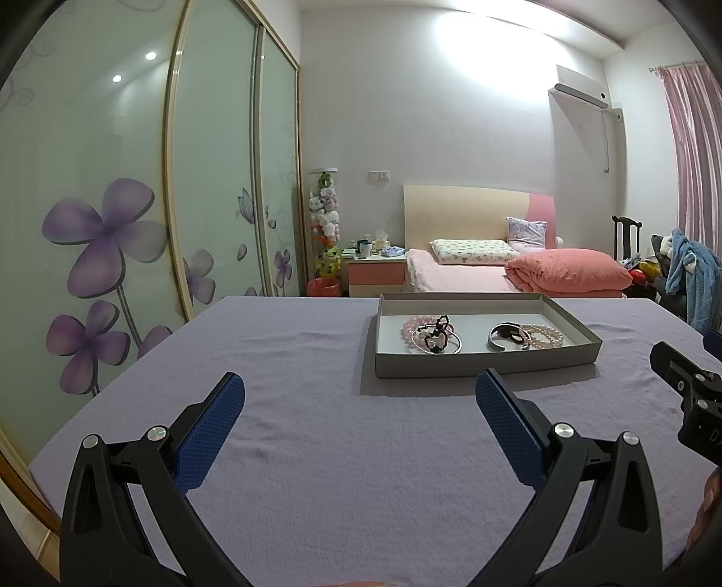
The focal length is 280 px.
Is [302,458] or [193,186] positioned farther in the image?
[193,186]

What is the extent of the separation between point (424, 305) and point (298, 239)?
1920 mm

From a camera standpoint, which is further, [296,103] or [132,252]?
[296,103]

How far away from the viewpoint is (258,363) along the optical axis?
345 mm

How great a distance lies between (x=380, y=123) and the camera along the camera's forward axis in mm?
2018

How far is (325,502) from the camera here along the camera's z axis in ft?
0.533

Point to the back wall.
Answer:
(474, 54)

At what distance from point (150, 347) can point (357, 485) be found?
30.64 inches

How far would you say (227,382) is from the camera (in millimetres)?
91

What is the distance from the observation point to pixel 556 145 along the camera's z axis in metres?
1.874

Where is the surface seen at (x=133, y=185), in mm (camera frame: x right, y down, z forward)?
(-639, -303, 545)

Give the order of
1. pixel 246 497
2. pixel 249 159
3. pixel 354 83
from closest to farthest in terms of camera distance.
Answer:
pixel 246 497 < pixel 249 159 < pixel 354 83

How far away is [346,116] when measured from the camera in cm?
201.2

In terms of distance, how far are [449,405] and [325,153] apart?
7.565 ft

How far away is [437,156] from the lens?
6.781 feet

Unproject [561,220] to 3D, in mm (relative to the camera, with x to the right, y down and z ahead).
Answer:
(1928, -697, 2094)

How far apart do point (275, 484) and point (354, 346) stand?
232 millimetres

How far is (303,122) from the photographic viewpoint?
2.047 meters
